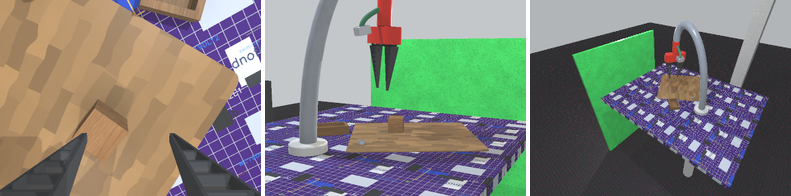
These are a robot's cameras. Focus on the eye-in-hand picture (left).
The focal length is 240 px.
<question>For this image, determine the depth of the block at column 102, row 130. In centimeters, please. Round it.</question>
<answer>~24 cm</answer>
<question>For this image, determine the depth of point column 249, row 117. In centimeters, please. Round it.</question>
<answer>~29 cm</answer>
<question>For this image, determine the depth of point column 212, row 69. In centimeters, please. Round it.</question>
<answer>~27 cm</answer>
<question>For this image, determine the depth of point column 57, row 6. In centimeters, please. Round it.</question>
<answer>~25 cm</answer>
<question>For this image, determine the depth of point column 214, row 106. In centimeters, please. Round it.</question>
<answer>~28 cm</answer>
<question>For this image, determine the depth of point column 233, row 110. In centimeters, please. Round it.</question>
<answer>~29 cm</answer>
